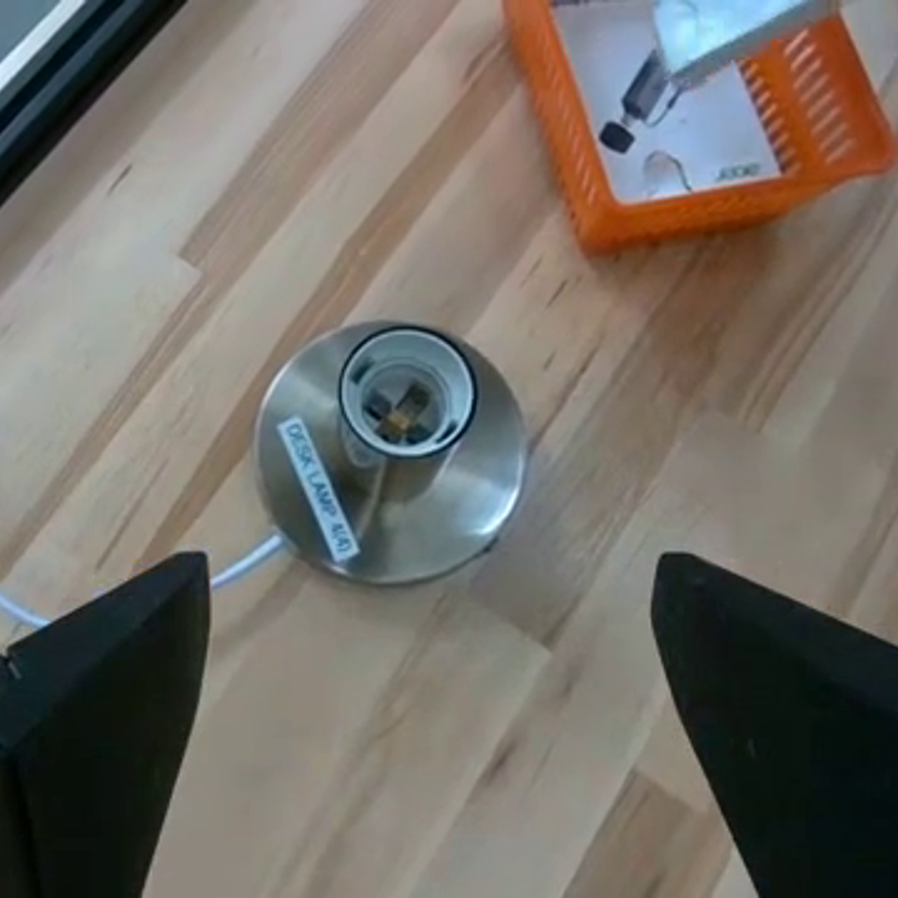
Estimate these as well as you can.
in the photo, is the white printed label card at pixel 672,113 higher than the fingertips Yes.
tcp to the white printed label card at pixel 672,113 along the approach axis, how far The white printed label card at pixel 672,113 is 26.3 cm ahead.
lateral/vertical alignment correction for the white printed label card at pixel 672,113 Move 11.1 cm to the right and 7.5 cm up.
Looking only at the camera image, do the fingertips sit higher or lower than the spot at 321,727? In the camera image, the fingertips appear higher than the spot at 321,727.
